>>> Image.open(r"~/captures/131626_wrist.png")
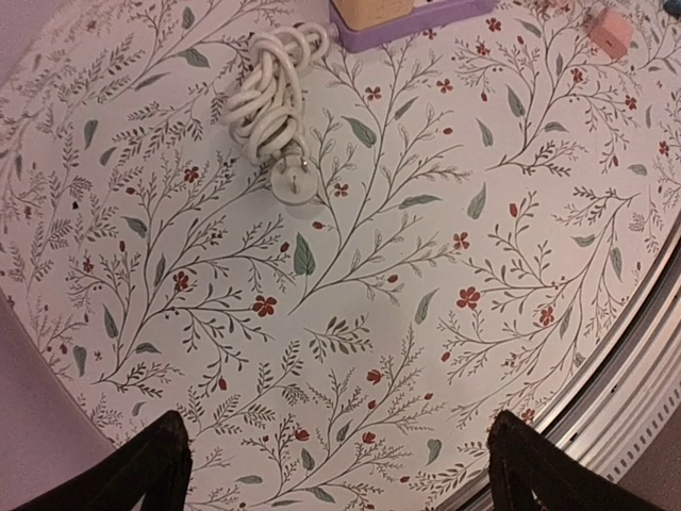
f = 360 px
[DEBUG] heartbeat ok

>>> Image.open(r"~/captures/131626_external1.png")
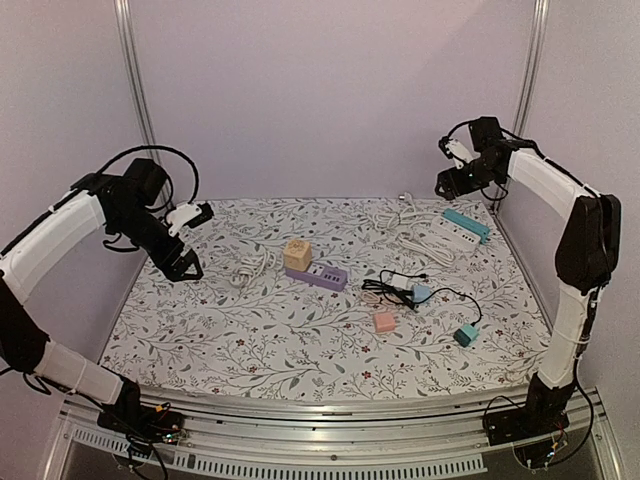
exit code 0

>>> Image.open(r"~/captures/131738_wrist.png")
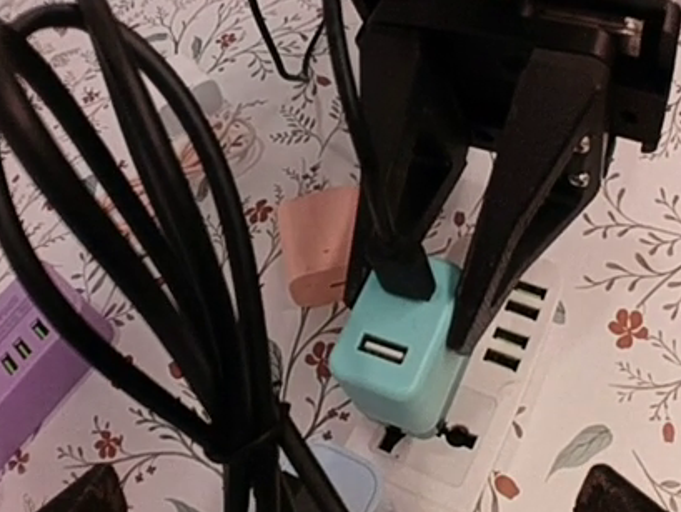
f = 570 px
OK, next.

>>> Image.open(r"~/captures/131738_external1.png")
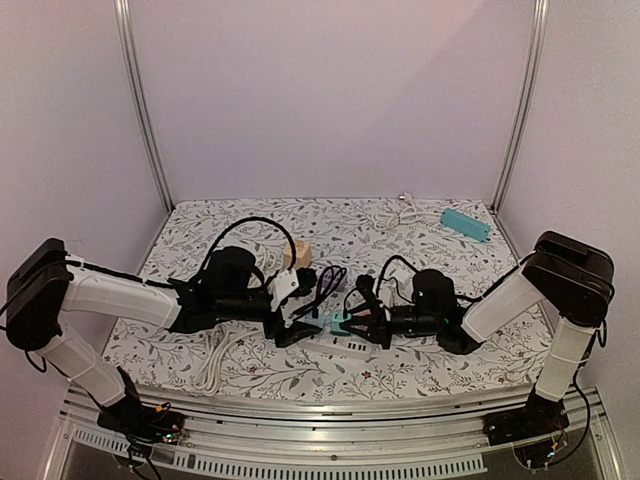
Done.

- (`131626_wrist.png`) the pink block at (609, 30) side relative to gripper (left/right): Right
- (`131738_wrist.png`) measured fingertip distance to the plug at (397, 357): 0.047 metres
